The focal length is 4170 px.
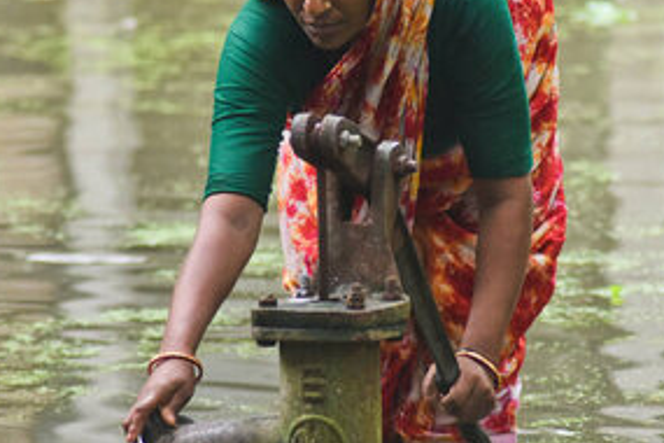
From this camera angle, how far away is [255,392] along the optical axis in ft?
31.6

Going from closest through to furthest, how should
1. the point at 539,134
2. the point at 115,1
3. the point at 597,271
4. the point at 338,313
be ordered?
the point at 338,313 → the point at 539,134 → the point at 597,271 → the point at 115,1

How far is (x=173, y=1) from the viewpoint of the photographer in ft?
65.1

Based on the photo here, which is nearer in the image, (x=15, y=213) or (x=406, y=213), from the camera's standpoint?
(x=406, y=213)

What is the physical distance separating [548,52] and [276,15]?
47.0 inches

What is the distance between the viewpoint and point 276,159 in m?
7.68

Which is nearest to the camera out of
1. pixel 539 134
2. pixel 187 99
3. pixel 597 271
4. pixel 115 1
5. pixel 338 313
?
pixel 338 313

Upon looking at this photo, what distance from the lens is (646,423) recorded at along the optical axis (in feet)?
29.8

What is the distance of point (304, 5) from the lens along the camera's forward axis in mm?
7133

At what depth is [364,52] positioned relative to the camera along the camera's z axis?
7.54m

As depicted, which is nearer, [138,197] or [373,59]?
[373,59]

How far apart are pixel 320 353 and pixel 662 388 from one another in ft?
8.56

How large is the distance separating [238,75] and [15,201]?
574cm

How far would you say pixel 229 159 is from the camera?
7.48 metres

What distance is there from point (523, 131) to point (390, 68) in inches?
10.8

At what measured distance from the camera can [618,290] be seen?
11044mm

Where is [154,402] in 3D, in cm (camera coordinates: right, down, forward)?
(-30, 31, 713)

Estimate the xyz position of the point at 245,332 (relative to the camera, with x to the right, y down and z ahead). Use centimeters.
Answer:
(-22, 28, 1061)

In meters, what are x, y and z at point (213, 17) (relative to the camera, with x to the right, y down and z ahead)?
(-0.54, -0.93, 18.93)

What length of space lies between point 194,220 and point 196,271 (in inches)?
206

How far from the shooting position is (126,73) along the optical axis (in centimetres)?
1673

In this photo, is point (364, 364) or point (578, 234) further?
point (578, 234)

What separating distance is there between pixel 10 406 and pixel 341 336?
2.60 m
